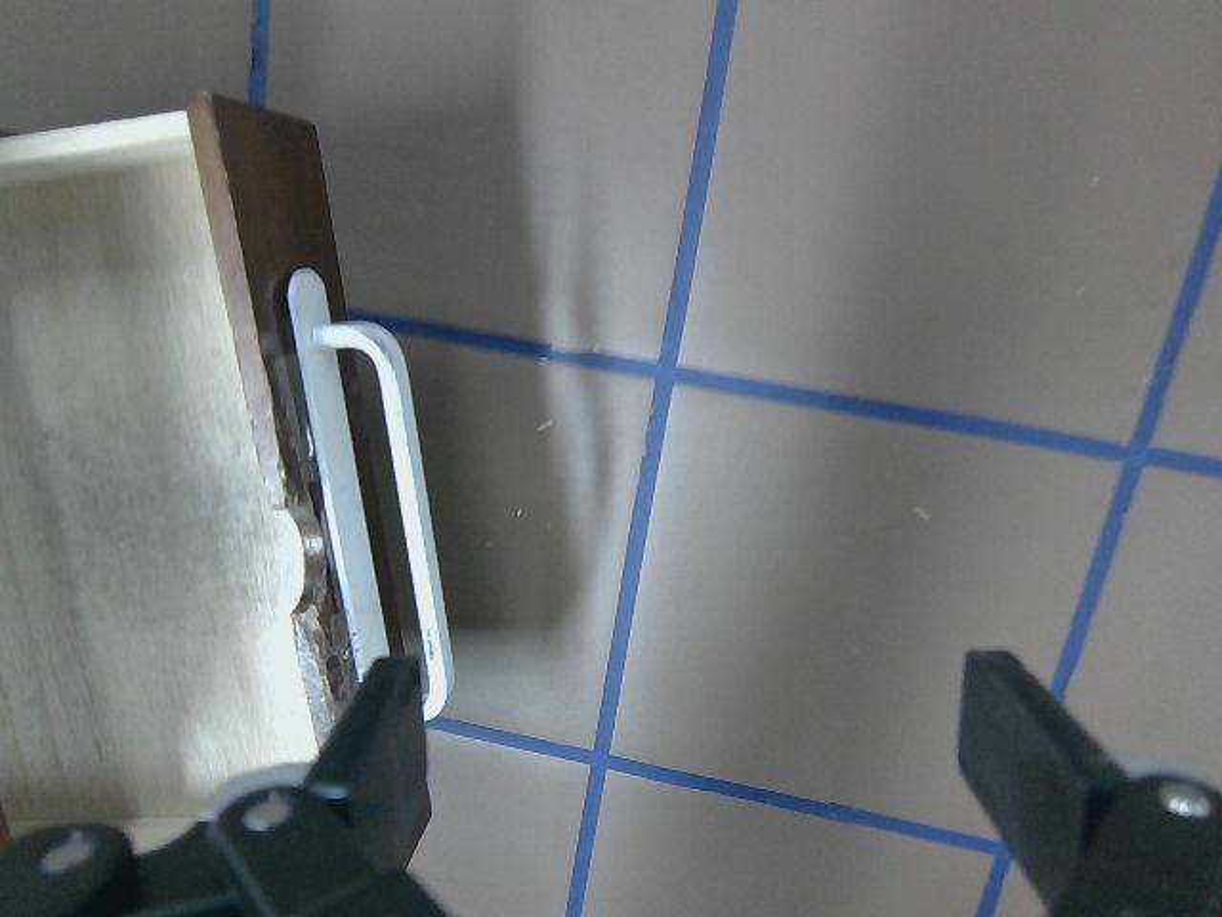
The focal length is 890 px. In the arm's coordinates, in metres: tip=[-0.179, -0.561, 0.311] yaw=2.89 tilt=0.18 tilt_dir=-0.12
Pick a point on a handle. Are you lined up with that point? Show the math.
Handle: at (319, 335)
Going straight down, the gripper lands at: (773, 392)
Gap right in the image ≈ -0.156 m
Gap up in the image ≈ 0.045 m
Image right, in the arm's axes = (cos(yaw), sin(yaw)) = (cos(2.89), sin(2.89)) = (-0.969, 0.249)
Image up, in the arm's axes = (-sin(yaw), cos(yaw)) = (-0.249, -0.969)
Move = gap right × image right + gap up × image up = -0.156 × (-0.969, 0.249) + 0.045 × (-0.249, -0.969) = (0.140, -0.082) m
Target = tip + move = (-0.179, -0.561) + (0.140, -0.082) = (-0.039, -0.643) m
Length of the move = √(0.140² + (-0.082)²) = 0.162 m
Lined up (within 0.02 m)? 0.162 ≥ 0.02, so no
